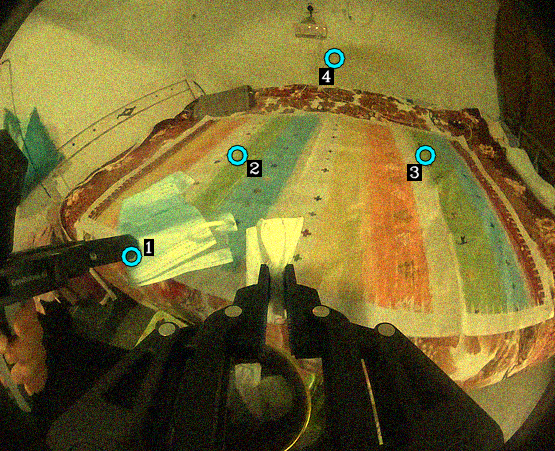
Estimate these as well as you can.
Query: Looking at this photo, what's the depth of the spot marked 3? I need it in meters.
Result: 0.572 meters.
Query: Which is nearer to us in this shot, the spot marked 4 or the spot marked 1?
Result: The spot marked 1.
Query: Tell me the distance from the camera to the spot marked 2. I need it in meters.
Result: 0.661 meters.
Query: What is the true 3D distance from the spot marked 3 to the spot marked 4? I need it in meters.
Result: 0.782 meters.
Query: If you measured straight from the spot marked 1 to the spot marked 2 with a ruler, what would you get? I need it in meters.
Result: 0.579 meters.
